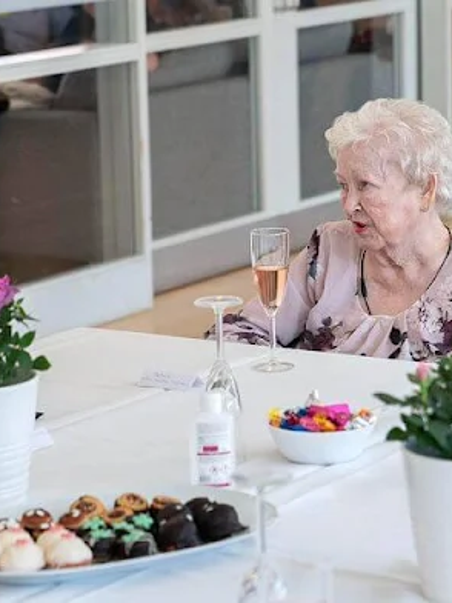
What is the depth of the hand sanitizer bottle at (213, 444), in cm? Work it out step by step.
Edges: (214, 390), (214, 486)
True span ≈ 12.0 cm
Apparent span = 486 − 390 = 96 px
Focal length ≈ 1830 px
Distance = focal length × true span ÷ apparent span = 1830 × 12.0 ÷ 96 = 228.8 cm
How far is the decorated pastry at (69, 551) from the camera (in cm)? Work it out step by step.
Edges: (45, 555), (92, 554)
True span ≈ 5.1 cm
Apparent span = √((92 − 45)² + (555 − 554)²) = 47 px
Distance = focal length × true span ÷ apparent span = 1830 × 5.1 ÷ 47 = 198.6 cm
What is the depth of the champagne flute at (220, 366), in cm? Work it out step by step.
Edges: (236, 295), (235, 420)
True span ≈ 17.6 cm
Apparent span = √((236 − 235)² + (420 − 295)²) = 125 px
Distance = focal length × true span ÷ apparent span = 1830 × 17.6 ÷ 125 = 257.7 cm
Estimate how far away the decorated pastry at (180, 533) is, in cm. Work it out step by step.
Edges: (155, 538), (197, 528)
True span ≈ 4.7 cm
Apparent span = √((197 − 155)² + (538 − 528)²) = 43 px
Distance = focal length × true span ÷ apparent span = 1830 × 4.7 ÷ 43 = 200.0 cm
